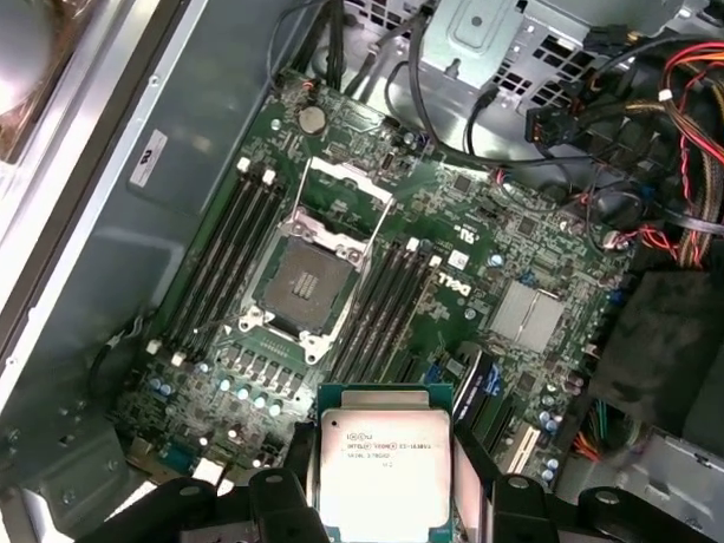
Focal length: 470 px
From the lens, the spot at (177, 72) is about 21.2 cm away.
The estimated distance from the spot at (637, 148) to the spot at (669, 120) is 2.4 cm.
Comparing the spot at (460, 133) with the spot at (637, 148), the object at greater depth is the spot at (460, 133).
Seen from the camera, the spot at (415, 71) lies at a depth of 28.9 cm.
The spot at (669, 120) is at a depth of 28.3 cm.
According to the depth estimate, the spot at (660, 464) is 27.3 cm from the camera.
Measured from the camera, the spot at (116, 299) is 28.5 cm away.
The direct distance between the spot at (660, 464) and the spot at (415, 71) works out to 27.7 cm.
